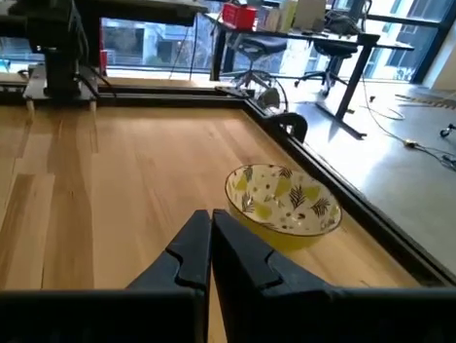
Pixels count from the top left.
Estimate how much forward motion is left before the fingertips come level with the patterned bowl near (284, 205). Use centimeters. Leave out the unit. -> 24
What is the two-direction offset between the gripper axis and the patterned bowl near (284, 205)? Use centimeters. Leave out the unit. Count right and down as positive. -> [11, 12]
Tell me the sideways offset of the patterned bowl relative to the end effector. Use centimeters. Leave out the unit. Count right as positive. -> 11
